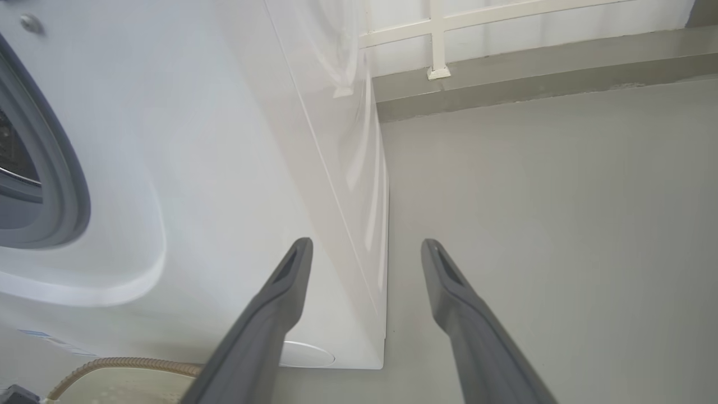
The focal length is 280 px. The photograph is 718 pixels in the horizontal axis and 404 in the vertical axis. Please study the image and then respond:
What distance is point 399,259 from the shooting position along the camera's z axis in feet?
1.64

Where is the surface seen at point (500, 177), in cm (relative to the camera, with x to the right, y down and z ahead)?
(31.1, -5.3, 59.7)

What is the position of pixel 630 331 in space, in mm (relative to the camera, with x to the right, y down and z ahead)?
(351, 166, 337)

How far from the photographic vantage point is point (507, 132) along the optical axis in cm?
71.2

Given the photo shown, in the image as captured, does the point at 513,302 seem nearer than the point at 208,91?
No

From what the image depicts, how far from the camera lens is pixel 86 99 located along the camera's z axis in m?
0.13

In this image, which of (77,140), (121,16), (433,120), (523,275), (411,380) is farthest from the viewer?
(433,120)

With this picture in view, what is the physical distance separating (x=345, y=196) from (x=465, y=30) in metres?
0.92

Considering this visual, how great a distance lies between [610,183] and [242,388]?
0.70 m

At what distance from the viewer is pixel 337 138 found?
228 mm

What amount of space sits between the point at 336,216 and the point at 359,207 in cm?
7.9

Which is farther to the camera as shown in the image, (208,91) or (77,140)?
(77,140)

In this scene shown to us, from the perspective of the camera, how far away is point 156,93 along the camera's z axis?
0.11 metres

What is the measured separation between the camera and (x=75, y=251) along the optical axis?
0.24m

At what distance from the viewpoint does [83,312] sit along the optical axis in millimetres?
296

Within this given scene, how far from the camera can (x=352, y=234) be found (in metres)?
0.25

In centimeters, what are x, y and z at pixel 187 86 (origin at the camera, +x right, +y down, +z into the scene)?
(-6.5, -4.5, 10.5)

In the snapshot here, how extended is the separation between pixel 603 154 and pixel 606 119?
0.529 feet

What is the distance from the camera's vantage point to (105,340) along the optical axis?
14.27 inches

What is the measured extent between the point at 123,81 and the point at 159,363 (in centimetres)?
34.6

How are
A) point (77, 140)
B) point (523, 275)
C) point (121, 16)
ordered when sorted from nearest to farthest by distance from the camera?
1. point (121, 16)
2. point (77, 140)
3. point (523, 275)

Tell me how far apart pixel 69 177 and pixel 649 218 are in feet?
2.42

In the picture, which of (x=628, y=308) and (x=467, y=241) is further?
(x=467, y=241)
